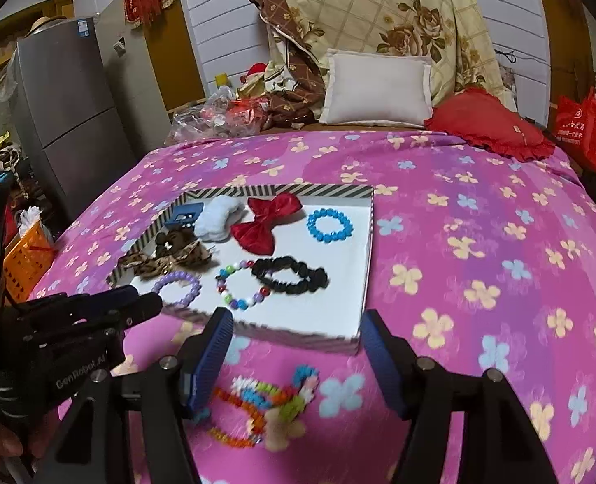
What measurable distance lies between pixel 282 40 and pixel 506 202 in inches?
36.28

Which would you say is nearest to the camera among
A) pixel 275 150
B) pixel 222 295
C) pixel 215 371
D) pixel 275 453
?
pixel 215 371

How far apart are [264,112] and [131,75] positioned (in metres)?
1.223

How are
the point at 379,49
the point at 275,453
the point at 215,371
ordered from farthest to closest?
the point at 379,49
the point at 275,453
the point at 215,371

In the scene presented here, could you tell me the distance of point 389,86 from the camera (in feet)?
2.384

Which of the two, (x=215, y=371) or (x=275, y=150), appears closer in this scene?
(x=215, y=371)

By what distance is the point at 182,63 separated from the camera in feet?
3.377

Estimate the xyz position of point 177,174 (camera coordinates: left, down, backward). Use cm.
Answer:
(33.7, -19.2, -63.0)

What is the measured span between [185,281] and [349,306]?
201mm

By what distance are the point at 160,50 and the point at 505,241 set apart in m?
1.705

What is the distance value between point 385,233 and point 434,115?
0.627 metres

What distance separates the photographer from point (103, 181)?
1.100m

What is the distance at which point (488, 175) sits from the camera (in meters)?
0.377

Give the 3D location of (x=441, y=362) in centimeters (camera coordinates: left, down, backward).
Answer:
(-12.2, 10.2, -17.1)

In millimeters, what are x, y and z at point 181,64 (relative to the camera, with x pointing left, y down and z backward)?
(641, -993, -1033)

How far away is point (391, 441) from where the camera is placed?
133 millimetres

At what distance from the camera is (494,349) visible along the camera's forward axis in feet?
0.532

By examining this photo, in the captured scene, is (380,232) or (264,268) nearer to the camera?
(264,268)

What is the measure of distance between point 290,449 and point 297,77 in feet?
3.437

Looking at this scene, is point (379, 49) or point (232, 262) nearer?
point (232, 262)

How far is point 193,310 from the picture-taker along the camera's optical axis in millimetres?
214

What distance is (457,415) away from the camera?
0.132 metres

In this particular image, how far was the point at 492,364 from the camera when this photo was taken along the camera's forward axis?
153 millimetres
